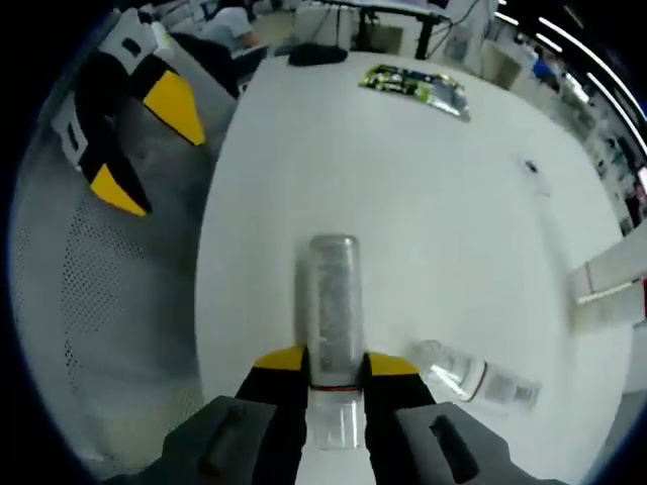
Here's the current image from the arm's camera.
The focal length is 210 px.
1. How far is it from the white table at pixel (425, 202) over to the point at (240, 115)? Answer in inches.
8.7 in
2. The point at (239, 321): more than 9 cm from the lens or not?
yes
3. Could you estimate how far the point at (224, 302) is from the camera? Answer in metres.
0.128 m
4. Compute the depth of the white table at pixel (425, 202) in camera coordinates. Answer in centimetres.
15.8 cm
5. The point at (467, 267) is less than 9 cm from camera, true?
no
